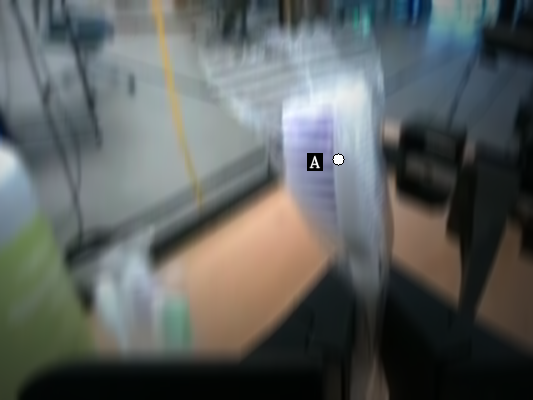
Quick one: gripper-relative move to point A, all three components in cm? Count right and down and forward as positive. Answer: [-0.7, -3.4, -1.3]
